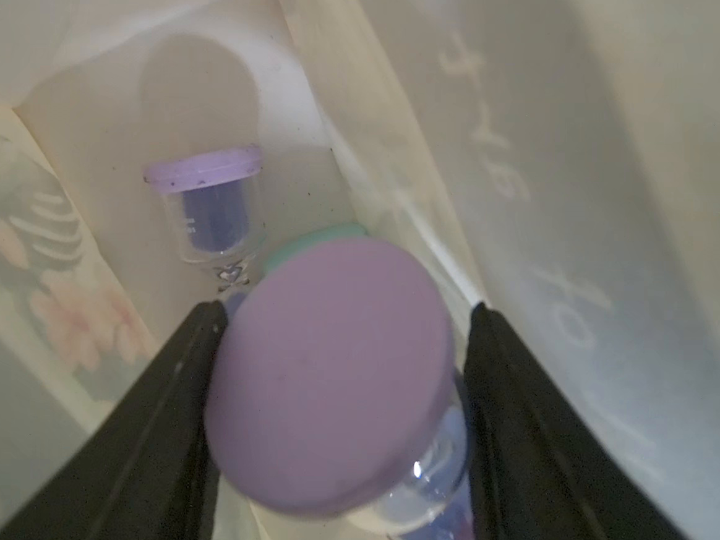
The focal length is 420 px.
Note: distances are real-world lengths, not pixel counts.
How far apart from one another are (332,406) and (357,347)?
0.036 feet

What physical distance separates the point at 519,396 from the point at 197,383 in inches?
2.28

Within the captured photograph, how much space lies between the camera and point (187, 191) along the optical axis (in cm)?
14.8

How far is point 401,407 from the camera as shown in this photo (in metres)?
0.075

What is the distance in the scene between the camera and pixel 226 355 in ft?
0.281

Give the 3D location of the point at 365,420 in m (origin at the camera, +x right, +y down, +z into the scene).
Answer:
(0.000, 0.024, 0.074)

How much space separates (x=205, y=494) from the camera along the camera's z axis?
0.263 feet

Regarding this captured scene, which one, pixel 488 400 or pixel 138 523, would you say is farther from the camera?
pixel 488 400

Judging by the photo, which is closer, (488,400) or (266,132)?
(488,400)

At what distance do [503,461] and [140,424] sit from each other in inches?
2.43

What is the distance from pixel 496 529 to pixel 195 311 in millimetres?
71

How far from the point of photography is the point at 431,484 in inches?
3.49

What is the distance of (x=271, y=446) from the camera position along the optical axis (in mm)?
76

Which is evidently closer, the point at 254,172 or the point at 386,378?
the point at 386,378

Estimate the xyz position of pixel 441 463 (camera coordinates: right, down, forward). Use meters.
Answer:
(0.015, 0.035, 0.087)

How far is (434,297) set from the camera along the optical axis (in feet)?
0.276

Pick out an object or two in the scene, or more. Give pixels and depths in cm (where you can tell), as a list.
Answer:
- purple hourglass (331,378): 7.9 cm
- green cap (313,245)

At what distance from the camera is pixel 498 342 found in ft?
0.274
